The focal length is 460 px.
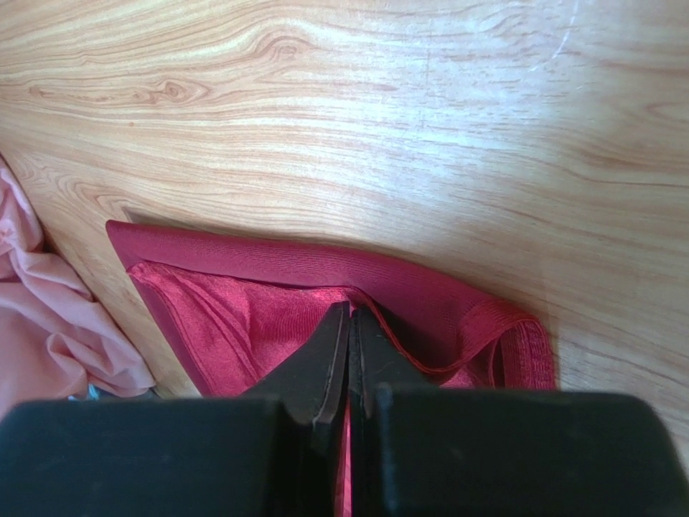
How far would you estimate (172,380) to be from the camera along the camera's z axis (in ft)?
1.51

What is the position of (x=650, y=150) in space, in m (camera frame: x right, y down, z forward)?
(0.048, -0.017, 0.072)

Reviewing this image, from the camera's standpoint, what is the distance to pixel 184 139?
17.2 cm

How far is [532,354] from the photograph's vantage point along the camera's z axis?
0.358 feet

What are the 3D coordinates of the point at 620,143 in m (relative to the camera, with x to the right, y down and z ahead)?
(0.045, -0.019, 0.074)

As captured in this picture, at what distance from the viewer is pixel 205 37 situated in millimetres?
131

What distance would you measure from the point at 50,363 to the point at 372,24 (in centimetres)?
52.2

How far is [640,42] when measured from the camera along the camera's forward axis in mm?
65

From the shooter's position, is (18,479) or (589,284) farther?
(589,284)

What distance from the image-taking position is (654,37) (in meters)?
0.06

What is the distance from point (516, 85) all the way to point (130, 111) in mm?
164

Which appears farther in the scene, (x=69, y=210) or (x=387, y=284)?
(x=69, y=210)

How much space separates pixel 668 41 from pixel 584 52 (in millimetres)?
11

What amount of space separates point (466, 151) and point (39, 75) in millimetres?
244

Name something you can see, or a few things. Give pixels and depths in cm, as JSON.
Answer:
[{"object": "napkin", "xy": [252, 313], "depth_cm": 19.7}]

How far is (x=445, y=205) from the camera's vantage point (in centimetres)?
10.6

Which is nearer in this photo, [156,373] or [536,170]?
[536,170]

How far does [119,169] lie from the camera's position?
235mm
